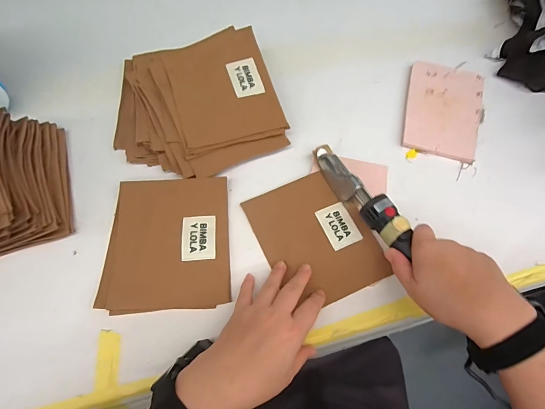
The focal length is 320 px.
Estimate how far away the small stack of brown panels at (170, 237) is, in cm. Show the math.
Edges: (96, 293), (231, 293)
Actual size ≈ 16.7 cm
Size in pixels = 231 - 96 = 135 px
Distance from the camera = focal length × actual size / size in pixels = 320 × 16.7 / 135 = 39.6 cm
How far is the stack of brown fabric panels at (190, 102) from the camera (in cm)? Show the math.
Edges: (113, 145), (278, 97)
Actual size ≈ 24.5 cm
Size in pixels = √((278 - 113)² + (145 - 97)²) = 172 px
Distance from the camera = focal length × actual size / size in pixels = 320 × 24.5 / 172 = 45.6 cm
